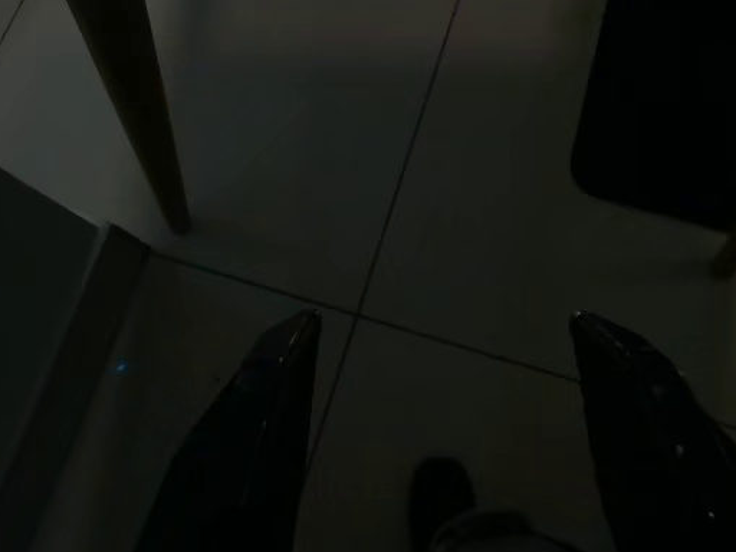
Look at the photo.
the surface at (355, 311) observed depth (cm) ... 70.7
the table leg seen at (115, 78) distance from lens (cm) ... 45.1
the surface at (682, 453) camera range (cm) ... 7.0
